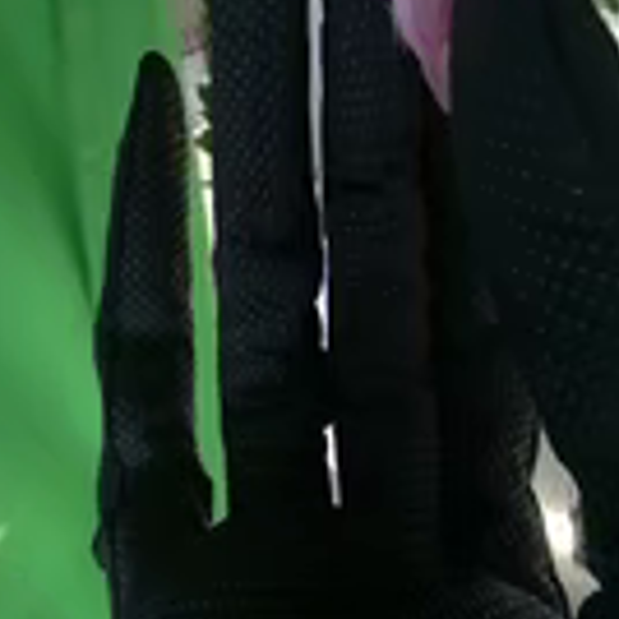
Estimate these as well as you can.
Input: Length of the straight line joining the point at (90,177) and the point at (39,344) in mm?
Output: About 236 mm apart.
Input: Tell me if the point at (85,48) is beyond 3000 mm from the camera.
Output: No
Input: From this vantage point, how far off is the point at (16,2) in mm?
Output: Maybe 1097 mm.
Input: Find the distance between the point at (39,344) and the camera. Use mm.
Output: Estimated at 1146 mm.
Input: how far away is the point at (71,524) from the camera in this shot
Use mm.
Output: Around 1208 mm.
